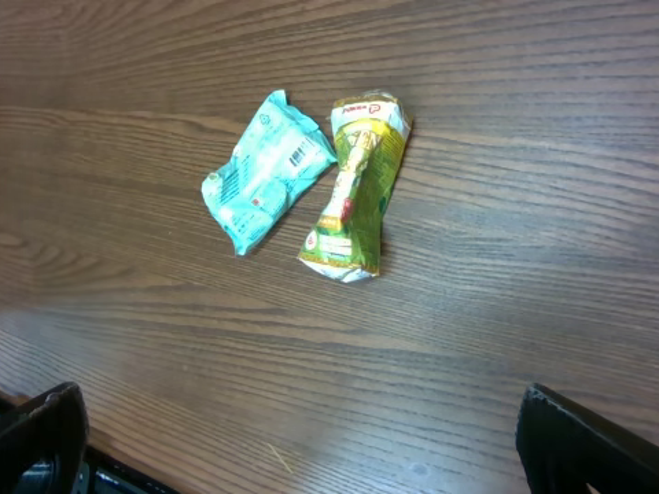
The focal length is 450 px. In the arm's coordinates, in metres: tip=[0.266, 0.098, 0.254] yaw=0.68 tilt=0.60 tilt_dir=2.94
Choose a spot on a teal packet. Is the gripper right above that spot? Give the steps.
Teal packet: at (283, 151)
Spot straight below the gripper: (440, 298)
Gap right in the image ≈ -0.122 m
Gap up in the image ≈ 0.118 m
Image right, in the arm's axes = (cos(yaw), sin(yaw)) = (cos(0.68), sin(0.68)) = (0.778, 0.629)
Image up, in the arm's axes = (-sin(yaw), cos(yaw)) = (-0.629, 0.778)
Move = gap right · image right + gap up · image up = -0.122 · (0.778, 0.629) + 0.118 · (-0.629, 0.778) = (-0.169, 0.015) m
New position = tip + move = (0.266, 0.098) + (-0.169, 0.015) = (0.097, 0.113) m
Distance to move = √((-0.169)² + 0.015²) = 0.170 m
Lined up (within 0.02 m)? 0.170 ≥ 0.02, so no
